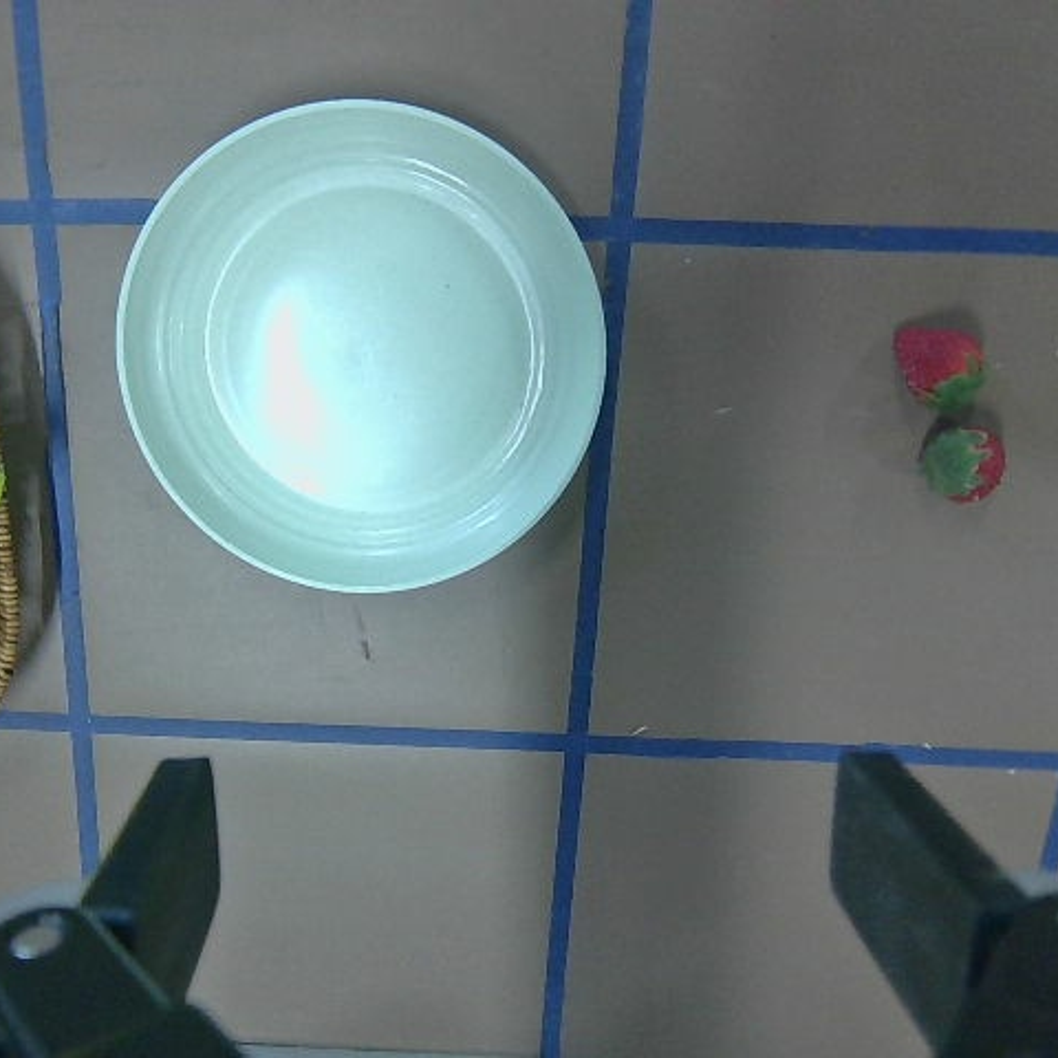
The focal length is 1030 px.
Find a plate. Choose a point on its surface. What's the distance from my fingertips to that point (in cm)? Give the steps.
Where the fingertips would meet: at (523, 776), depth ≈ 15.9 cm
Plate: at (360, 342), depth ≈ 43.2 cm
Forward = object depth - fingertip depth = 43.2 - 15.9 = 27.3 cm
Right of the fingertips ≈ -4.9 cm
Down from the fingertips ≈ -11.5 cm
Distance = sqrt(forward^2 + right^2 + down^2) = sqrt(27.3^2 + (-4.9)^2 + (-11.5)^2) = 30.0 cm
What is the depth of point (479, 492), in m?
0.44
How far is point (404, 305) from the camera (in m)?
0.43
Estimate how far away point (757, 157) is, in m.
0.41
